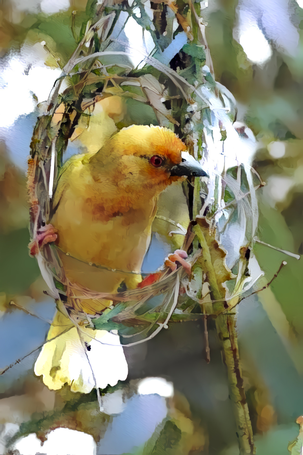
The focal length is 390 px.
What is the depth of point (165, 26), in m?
0.18
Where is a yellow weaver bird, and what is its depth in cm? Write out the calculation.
Position in the image: (107, 240)
Edges: (60, 387), (140, 125)
Span in the image = sqrt((140 - 60)^2 + (387 - 125)^2) = 274 px
Actual span: about 13.0 cm
Distance = focal length * actual span / span in the image = 390 * 13.0 / 274 = 18.5 cm
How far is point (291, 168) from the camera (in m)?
0.20
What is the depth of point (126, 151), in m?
0.18
